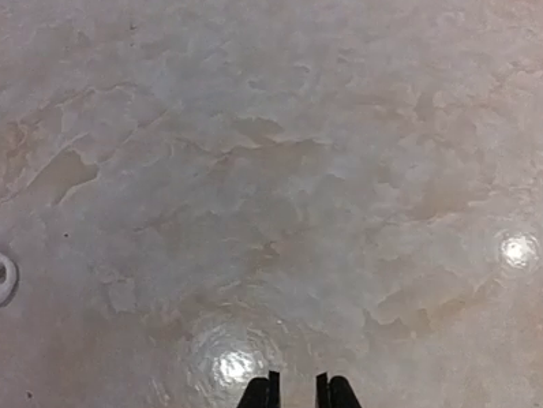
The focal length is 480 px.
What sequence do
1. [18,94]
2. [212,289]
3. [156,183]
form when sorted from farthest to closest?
[18,94]
[156,183]
[212,289]

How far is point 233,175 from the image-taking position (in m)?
0.251

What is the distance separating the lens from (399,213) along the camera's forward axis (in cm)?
24.0

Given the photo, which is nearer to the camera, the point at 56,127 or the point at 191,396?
the point at 191,396

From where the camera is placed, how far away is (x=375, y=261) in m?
0.230

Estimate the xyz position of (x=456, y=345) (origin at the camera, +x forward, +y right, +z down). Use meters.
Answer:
(0.211, 0.086, 0.069)

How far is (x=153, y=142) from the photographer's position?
261 millimetres

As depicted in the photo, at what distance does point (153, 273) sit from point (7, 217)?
9.5 centimetres

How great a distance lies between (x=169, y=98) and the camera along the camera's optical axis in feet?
0.895

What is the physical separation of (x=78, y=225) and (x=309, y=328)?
0.129 metres

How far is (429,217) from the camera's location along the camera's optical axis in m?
0.239

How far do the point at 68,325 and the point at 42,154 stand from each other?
0.334ft

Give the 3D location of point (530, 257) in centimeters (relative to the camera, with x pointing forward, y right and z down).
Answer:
(22.7, 13.4, 3.0)

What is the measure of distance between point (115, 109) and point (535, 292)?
253 mm

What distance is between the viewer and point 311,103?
0.269m

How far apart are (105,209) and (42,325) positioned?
69 millimetres

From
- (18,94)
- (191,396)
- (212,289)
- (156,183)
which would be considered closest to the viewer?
(191,396)

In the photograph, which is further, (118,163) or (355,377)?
(118,163)

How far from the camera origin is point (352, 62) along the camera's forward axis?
0.281m

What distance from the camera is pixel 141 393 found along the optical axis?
8.14 inches

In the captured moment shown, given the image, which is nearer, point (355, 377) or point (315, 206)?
point (355, 377)

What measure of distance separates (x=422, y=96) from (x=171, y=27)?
166 mm

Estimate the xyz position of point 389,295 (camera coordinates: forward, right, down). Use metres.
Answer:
(0.223, 0.056, 0.044)
